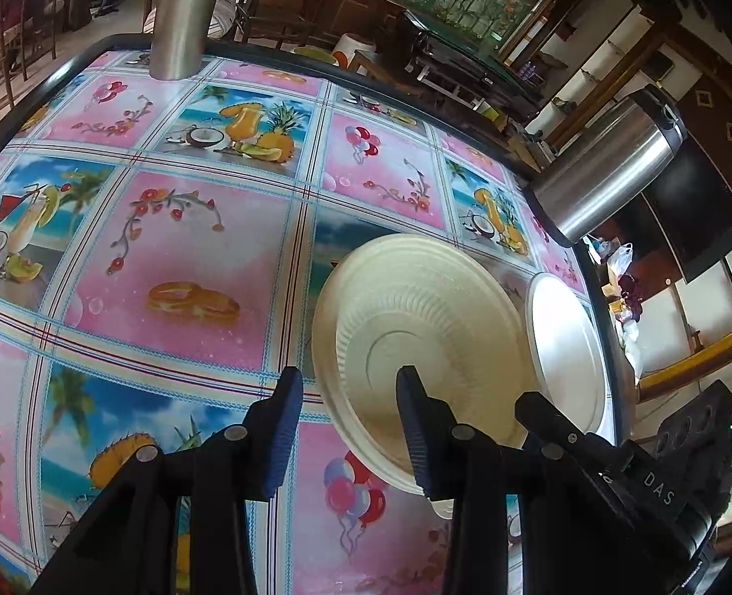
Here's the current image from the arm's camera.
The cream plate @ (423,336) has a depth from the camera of 20.5 centimetres.
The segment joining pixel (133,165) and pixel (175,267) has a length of 10.1 centimetres.
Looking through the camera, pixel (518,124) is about 156.1 centimetres away.
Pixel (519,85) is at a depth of 140.3 centimetres.
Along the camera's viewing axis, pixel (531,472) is 6.6 centimetres out.
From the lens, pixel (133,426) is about 10.8 centimetres away.
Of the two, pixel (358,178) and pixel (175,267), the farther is pixel (358,178).
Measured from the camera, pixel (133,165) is 16.2 centimetres away.
